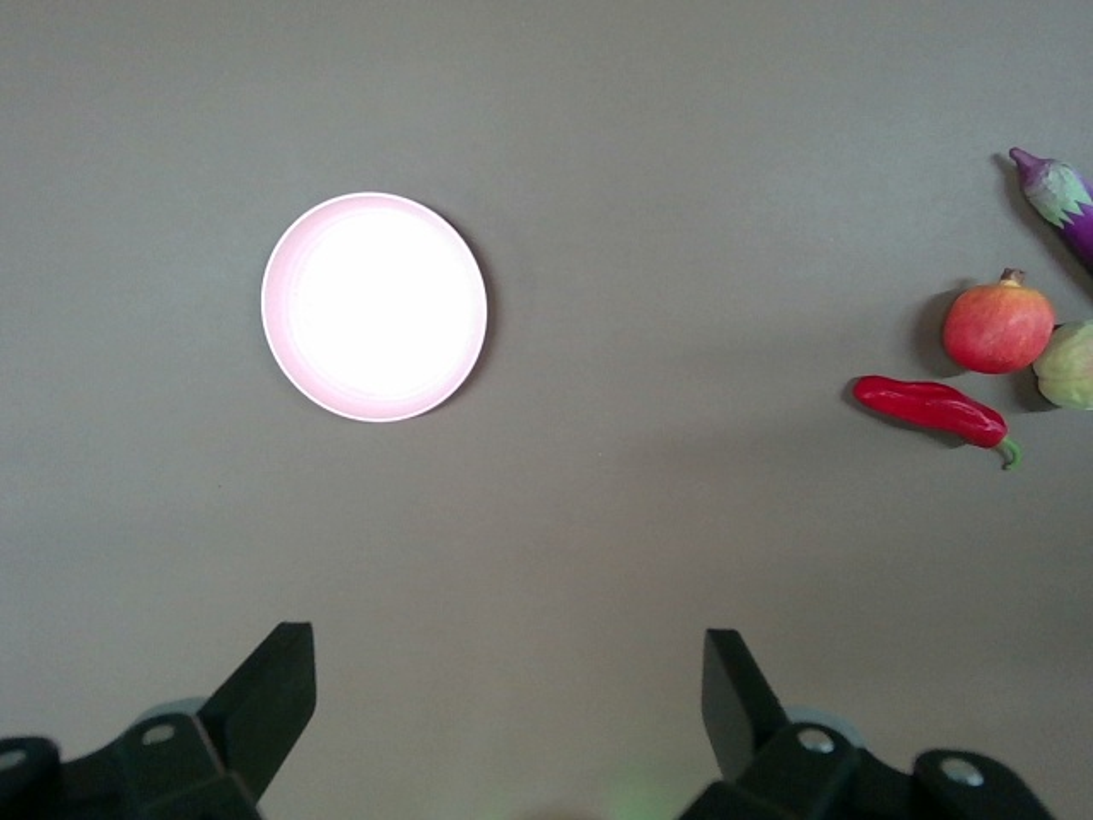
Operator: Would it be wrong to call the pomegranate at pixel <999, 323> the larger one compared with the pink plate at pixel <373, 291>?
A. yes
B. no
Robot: A
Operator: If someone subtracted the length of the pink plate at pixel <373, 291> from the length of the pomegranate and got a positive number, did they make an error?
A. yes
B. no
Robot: A
